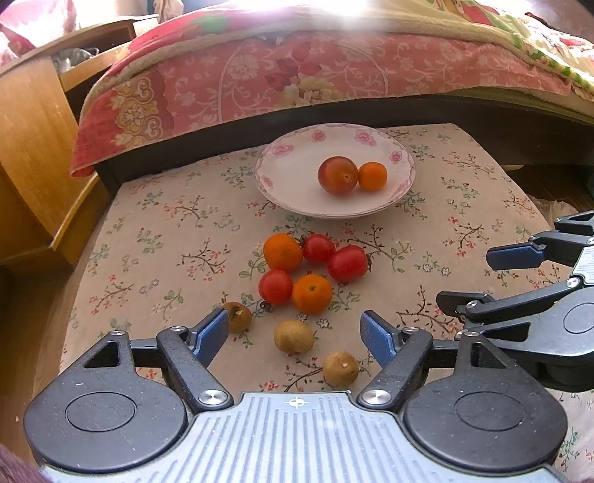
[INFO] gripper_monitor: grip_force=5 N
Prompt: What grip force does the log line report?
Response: The log line reports a grip force of 5 N.

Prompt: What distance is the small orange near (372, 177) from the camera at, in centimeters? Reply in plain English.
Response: The camera's distance to the small orange near (372, 177) comes out to 28.7 centimeters.

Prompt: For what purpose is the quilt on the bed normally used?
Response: Keeping a sleeper warm

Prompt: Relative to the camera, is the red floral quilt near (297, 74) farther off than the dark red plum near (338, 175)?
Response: yep

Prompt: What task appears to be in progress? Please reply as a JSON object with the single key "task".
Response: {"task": "moving small round produce items onto a plate"}

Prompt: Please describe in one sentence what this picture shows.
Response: Black gripper jaws with blue pads are seen near small red, orange and brown round items on a floral cloth, with a plate holding two more items and a bed behind.

